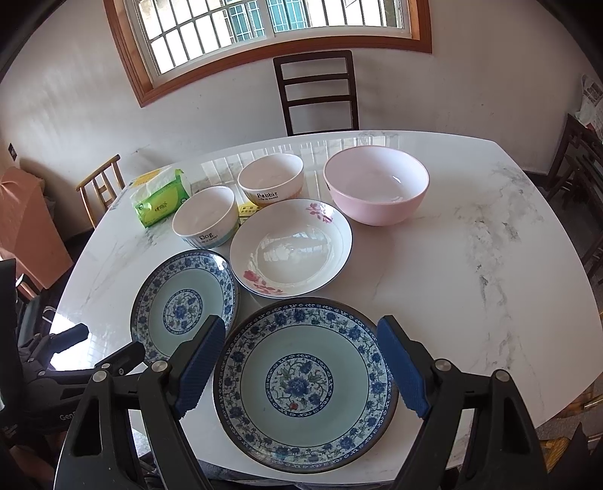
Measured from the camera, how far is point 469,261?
27.4cm

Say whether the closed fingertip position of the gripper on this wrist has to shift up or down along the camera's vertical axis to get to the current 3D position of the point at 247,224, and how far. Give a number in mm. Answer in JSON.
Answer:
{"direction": "up", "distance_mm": 86}

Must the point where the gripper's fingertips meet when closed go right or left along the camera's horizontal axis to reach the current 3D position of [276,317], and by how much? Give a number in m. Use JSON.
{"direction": "left", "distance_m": 0.030}

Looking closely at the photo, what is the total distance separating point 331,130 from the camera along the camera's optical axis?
3.489ft

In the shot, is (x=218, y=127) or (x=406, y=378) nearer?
(x=406, y=378)

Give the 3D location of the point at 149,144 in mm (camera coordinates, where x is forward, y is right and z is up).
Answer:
(1065, -912, 672)

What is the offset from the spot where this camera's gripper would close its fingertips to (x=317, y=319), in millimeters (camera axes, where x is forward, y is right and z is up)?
(129, 19, -36)

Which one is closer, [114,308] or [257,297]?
[257,297]

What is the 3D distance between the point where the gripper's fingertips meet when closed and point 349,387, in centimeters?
13.9

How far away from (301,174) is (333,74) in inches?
31.49

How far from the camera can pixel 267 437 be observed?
0.610ft

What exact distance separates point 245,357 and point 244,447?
108 millimetres

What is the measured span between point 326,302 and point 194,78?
1.199m

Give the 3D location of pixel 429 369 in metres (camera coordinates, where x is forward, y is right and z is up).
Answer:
(0.071, 0.049, -0.043)

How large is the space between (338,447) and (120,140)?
67.08 inches

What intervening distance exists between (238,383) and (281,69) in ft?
3.601

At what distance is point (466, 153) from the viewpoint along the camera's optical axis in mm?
439

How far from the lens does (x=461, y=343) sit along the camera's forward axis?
0.700ft

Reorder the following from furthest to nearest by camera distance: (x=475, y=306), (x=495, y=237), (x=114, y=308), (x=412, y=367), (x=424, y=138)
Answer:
(x=424, y=138) → (x=114, y=308) → (x=495, y=237) → (x=475, y=306) → (x=412, y=367)

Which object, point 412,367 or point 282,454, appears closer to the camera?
point 412,367

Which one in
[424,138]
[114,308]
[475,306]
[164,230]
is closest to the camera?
[475,306]

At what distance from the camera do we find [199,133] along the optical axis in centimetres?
105.5

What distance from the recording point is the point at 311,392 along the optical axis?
21.5cm

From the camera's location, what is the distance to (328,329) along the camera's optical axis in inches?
9.92

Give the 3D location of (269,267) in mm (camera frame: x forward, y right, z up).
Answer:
(328, -44, -16)

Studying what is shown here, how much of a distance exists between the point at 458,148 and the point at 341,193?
0.455 metres

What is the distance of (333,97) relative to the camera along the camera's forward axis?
2.826 feet
